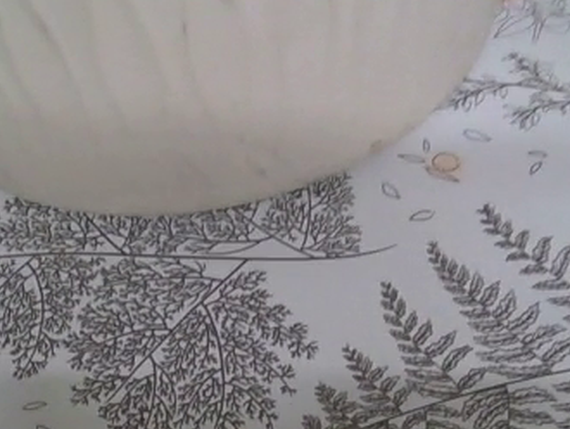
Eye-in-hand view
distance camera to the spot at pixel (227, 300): 176 mm.
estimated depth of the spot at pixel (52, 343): 170 mm.
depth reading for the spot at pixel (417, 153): 204 mm.
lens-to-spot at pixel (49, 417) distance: 157 mm.
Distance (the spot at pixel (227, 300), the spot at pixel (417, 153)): 73 mm.
